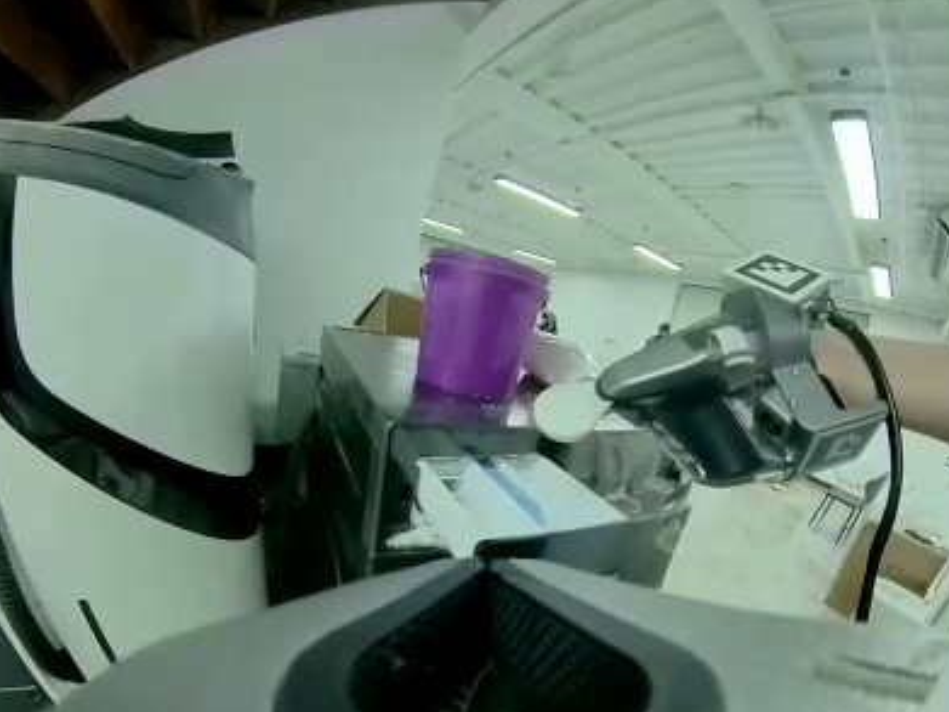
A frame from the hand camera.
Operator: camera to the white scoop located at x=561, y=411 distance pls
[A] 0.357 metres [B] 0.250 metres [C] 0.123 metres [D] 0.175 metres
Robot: [B] 0.250 metres
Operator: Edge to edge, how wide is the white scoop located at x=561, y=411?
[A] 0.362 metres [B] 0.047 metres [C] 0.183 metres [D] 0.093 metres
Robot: [B] 0.047 metres
